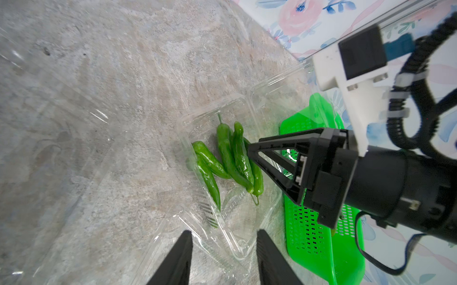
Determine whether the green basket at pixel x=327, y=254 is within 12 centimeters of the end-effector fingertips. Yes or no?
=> No.
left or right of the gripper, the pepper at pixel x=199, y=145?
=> left
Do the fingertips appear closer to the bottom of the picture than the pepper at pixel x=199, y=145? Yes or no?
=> Yes.
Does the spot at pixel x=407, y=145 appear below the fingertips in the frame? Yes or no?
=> No.
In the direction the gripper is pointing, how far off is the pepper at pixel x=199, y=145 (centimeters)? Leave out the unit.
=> 12.4
